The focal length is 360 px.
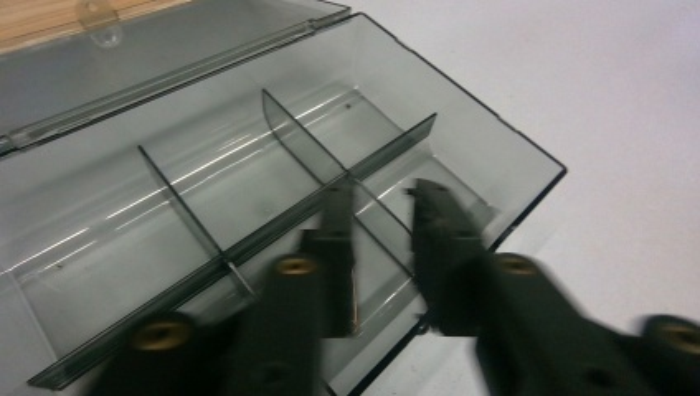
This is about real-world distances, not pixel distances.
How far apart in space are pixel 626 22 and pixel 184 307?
0.402m

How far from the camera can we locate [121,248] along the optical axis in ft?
0.461

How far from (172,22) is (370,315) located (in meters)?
0.209

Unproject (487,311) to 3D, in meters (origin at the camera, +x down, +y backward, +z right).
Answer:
(0.022, -0.070, 0.028)

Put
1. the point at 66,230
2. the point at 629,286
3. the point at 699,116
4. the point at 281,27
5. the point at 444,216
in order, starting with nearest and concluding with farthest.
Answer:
the point at 444,216
the point at 66,230
the point at 629,286
the point at 281,27
the point at 699,116

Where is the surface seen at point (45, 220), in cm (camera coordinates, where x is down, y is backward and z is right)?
(0.9, -14.1, -12.1)

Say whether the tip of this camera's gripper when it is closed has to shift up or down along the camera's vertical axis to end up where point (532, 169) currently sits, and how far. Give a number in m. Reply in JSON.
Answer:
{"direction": "up", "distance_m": 0.019}

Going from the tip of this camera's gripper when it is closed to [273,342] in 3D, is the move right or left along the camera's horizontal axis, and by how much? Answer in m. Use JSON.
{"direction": "left", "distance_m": 0.022}

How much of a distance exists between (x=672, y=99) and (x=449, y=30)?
17.0 centimetres

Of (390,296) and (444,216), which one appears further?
(390,296)

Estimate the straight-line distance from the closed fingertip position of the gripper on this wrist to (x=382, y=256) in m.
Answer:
0.048

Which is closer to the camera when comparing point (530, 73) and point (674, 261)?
point (674, 261)

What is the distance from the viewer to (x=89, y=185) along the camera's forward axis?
151 mm

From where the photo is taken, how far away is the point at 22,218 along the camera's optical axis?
0.140 meters

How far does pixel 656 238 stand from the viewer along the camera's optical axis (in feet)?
0.616

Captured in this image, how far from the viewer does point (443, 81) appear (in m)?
0.161

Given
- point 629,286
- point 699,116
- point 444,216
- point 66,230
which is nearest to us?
point 444,216

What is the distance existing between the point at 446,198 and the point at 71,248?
141 mm

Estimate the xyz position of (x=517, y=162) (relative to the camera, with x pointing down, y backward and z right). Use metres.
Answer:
(-0.015, -0.155, 0.074)

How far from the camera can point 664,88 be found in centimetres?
26.4

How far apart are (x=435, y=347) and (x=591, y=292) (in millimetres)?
84

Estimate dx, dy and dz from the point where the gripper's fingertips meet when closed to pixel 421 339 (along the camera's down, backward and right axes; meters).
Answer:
(0.050, -0.030, 0.019)

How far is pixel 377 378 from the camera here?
13.2 cm

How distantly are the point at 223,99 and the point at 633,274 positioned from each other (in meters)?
0.213

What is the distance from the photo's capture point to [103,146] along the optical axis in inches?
6.13

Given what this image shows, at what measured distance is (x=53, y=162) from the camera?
150 millimetres

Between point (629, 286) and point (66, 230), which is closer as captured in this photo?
point (66, 230)
